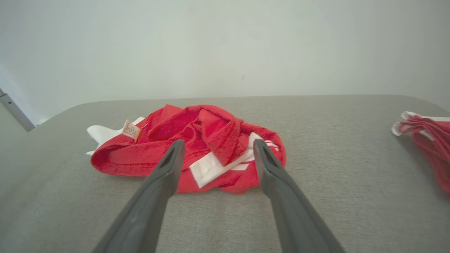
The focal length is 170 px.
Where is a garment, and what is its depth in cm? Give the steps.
Location: (196, 141)
Edges: (186, 192), (187, 107)
Apparent span = √((187 - 186)² + (192 - 107)²) = 85 px
Actual span ≈ 11.7 cm
Distance from the camera = focal length × actual span / apparent span = 170 × 11.7 / 85 = 23.4 cm
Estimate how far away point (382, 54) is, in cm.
45.3
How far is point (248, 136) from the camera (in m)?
0.213
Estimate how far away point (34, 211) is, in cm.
22.8
